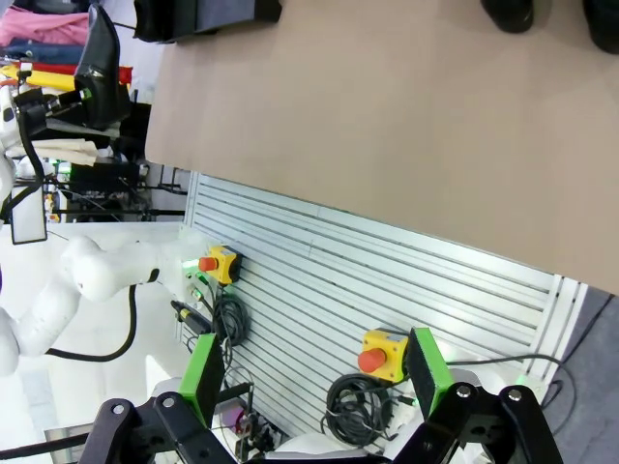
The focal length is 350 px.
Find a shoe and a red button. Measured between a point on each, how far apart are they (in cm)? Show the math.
Shoe: at (513, 14), depth ~ 30.5 cm
Red button: at (370, 360), depth ~ 55.0 cm
Difference across the image ~ 48.4 cm
Depth difference = 55.0 - 30.5 = 24.5 cm
Total distance = sqrt(difference across the image**2 + depth difference**2) = sqrt(48.4**2 + 24.5**2) = 54.2 cm
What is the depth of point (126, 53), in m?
3.182
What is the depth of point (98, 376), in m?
1.459
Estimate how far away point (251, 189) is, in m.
0.867
